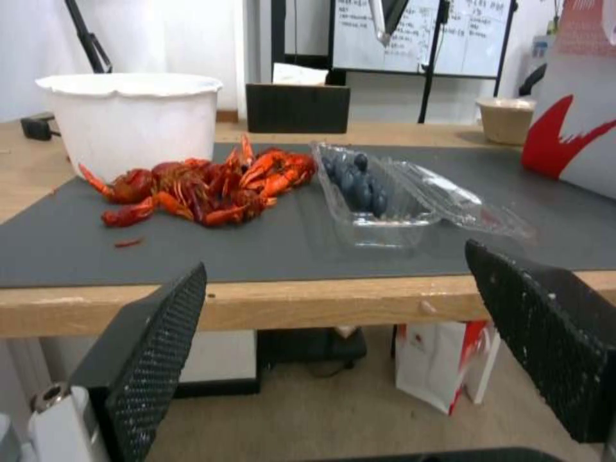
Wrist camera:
Question: Tell me how far into the scene the spot at pixel column 85, row 196 sits, measured from the camera. (in cm) No need to be exact. Number only.
Answer: 38

Question: Do you think the spot at pixel column 294, row 385 or the spot at pixel column 496, row 33 is closer to the camera?
Answer: spot at pixel column 294, row 385

Question: How much more remote from the camera is the spot at pixel column 211, row 206 than the spot at pixel column 394, row 230 in cm? No need to be exact. Number only.
Answer: 6

Question: Along the viewing direction, how far away is the spot at pixel column 542, row 145 in cm? No need to be exact. Number only.
Answer: 52

